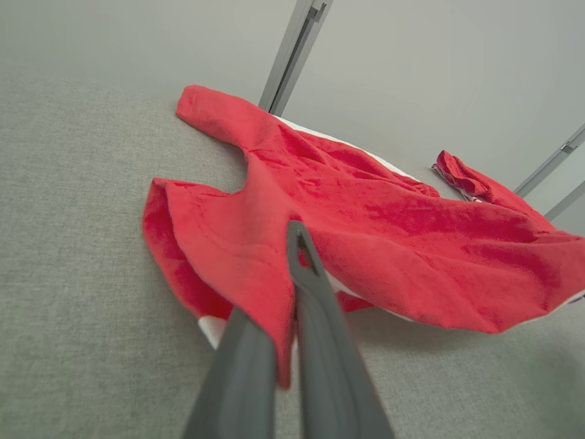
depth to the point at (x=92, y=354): 0.125 metres
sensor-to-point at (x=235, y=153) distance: 0.281 metres
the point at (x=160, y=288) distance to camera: 0.157 metres
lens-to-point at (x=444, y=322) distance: 0.184 metres
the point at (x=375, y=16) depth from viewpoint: 0.597 metres
